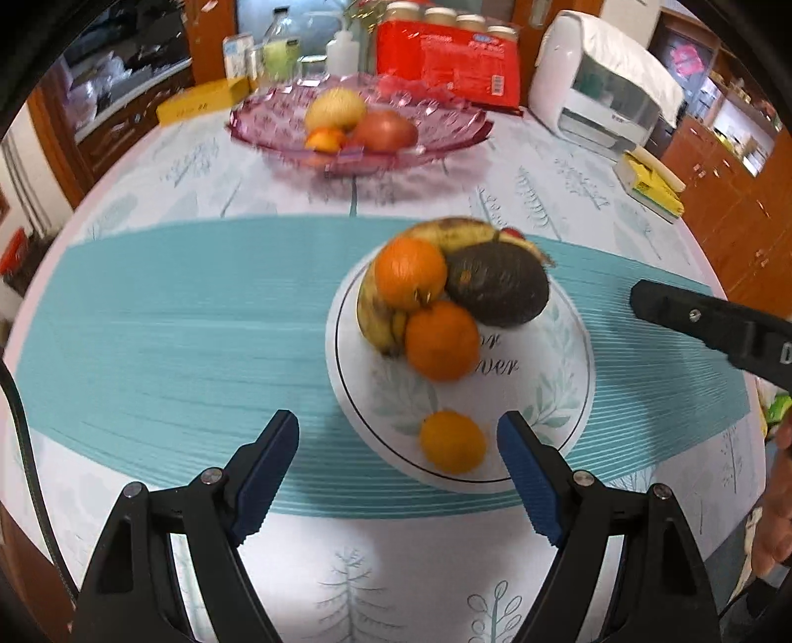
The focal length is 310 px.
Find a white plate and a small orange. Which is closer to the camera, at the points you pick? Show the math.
White plate: at (554, 396), depth ~ 18.9 cm
Small orange: at (453, 441), depth ~ 14.5 cm
Comparison: 14.5 < 18.9
Closer to the camera: small orange
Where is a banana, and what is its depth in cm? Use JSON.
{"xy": [455, 234], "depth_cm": 20.2}
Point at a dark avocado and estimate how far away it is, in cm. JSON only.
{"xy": [500, 287], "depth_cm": 16.5}
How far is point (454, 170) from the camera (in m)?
0.305
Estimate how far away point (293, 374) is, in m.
0.179
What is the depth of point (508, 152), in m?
0.355
